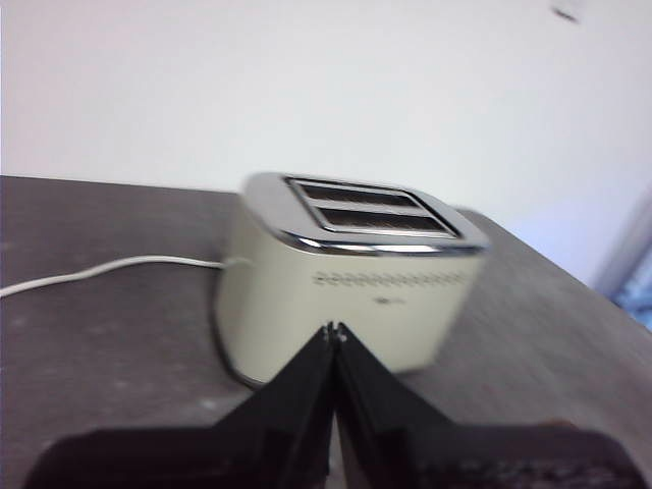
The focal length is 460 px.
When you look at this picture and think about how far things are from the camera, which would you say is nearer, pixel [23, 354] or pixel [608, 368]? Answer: pixel [23, 354]
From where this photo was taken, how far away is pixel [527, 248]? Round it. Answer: about 102 centimeters
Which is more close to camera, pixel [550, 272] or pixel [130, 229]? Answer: pixel [130, 229]
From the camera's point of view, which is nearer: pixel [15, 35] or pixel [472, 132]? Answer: pixel [15, 35]
